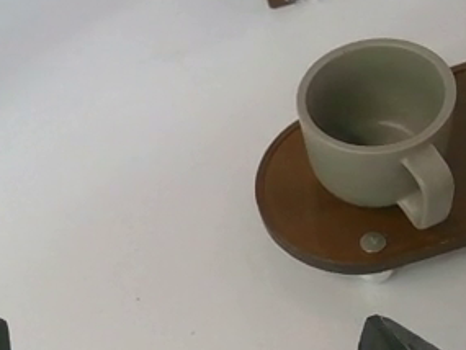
Question: How wide is the grey mug, so I know how far to open the claw?
Answer: 5.9 cm

Question: distance camera the grey mug
Answer: 33.0 cm

